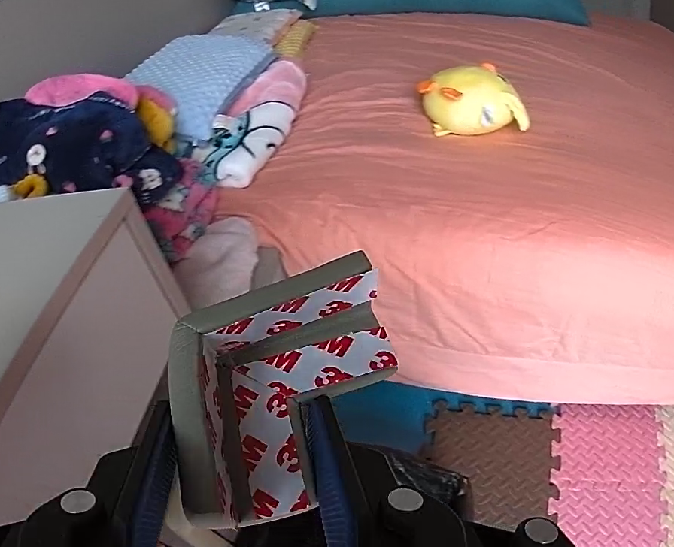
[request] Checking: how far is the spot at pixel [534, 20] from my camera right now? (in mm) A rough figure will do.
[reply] 1435 mm
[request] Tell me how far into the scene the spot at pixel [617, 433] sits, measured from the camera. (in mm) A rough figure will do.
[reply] 865 mm
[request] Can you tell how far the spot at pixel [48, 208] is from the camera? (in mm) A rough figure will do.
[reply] 367 mm
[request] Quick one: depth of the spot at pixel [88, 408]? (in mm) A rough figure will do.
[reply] 320 mm
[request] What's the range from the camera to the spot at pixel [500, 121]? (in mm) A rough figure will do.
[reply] 836 mm
